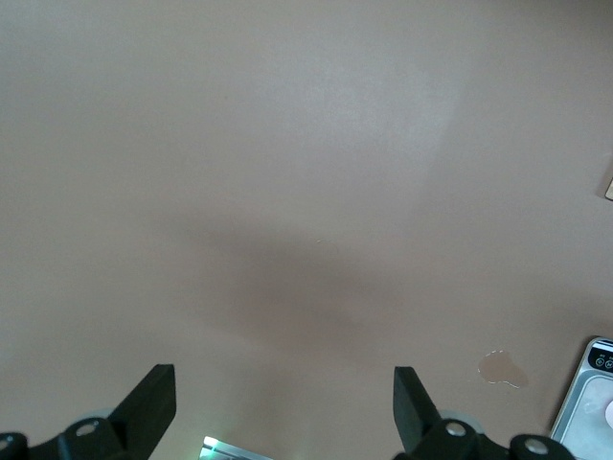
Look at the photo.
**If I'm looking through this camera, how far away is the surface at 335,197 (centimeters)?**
It's about 55.7 centimeters away.

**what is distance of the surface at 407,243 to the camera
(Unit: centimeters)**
56.4 centimeters from the camera.

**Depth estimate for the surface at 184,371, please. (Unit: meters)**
I'd say 0.631 meters.

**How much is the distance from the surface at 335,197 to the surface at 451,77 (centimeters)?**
They're about 23.3 centimeters apart.

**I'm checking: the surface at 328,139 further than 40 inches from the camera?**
no

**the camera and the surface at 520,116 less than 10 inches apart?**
no

